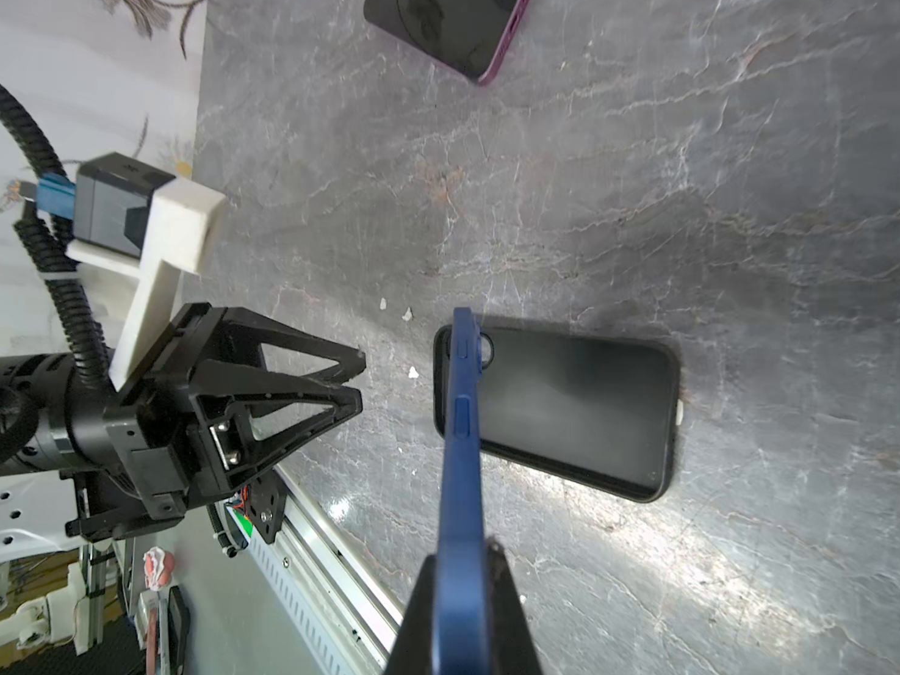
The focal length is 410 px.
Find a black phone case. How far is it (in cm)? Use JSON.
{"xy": [576, 398], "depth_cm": 22.8}
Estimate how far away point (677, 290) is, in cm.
19.5
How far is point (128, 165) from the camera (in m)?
0.173
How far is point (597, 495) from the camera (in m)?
0.223
